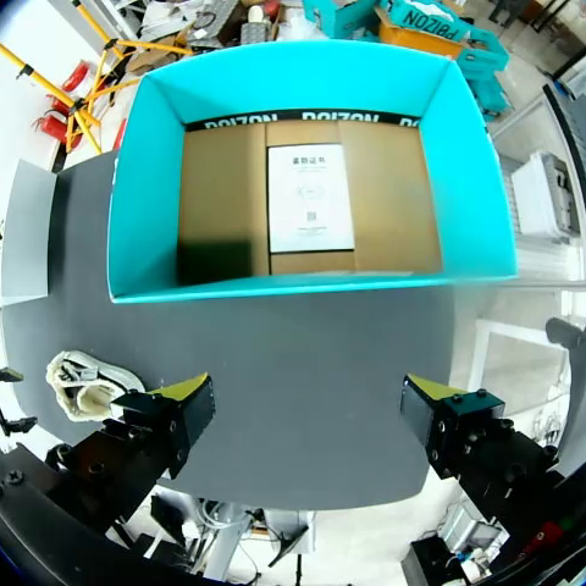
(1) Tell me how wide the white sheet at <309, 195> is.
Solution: 11.4cm
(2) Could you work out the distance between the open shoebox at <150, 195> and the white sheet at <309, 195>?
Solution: 21.5cm
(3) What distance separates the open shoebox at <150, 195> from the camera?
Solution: 26.2cm
